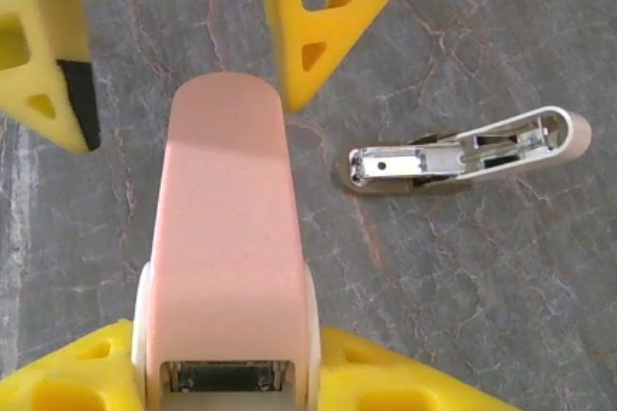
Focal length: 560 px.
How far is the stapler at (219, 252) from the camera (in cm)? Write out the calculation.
True span: about 2.2 cm
Edge pixels: (151, 253), (302, 251)
Apparent span = sqrt((302 - 151)^2 + (253 - 251)^2) = 151 px
Distance = focal length * true span / apparent span = 560 * 2.2 / 151 = 8.2 cm
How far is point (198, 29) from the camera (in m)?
0.310
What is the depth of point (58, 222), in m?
0.276
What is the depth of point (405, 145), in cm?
27.7
